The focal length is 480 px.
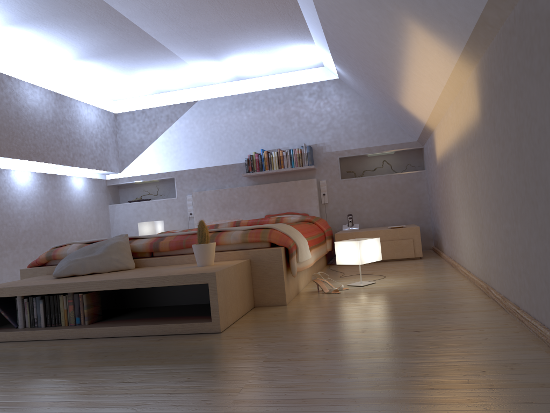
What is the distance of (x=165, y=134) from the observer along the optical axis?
6.43m

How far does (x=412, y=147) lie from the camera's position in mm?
5723

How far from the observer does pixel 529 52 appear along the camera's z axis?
5.40 feet

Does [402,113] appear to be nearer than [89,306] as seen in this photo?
No

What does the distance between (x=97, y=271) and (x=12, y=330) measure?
1.82ft

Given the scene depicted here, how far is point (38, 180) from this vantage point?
530cm

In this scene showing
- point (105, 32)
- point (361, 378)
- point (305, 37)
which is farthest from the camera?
point (305, 37)

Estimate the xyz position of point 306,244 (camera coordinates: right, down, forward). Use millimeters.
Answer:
(234, 282, 3543)

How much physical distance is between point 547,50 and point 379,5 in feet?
4.81

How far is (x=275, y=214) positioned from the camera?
5.92 metres

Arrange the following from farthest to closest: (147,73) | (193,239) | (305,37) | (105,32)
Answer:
(147,73) → (305,37) → (105,32) → (193,239)

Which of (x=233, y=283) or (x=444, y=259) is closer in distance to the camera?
(x=233, y=283)

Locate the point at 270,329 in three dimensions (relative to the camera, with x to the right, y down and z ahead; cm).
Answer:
(-2, 61, 235)

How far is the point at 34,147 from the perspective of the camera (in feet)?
16.3

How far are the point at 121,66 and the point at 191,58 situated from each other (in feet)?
2.60

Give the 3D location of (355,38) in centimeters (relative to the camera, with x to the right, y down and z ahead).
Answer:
(63, -132, 376)

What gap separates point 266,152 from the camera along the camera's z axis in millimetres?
5907

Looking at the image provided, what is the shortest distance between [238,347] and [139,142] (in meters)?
4.98

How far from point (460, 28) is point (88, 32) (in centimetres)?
337

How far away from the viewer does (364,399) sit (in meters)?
1.37

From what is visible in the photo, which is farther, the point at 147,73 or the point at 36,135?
the point at 147,73

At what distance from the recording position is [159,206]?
21.2ft

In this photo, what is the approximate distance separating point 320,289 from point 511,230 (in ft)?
5.30
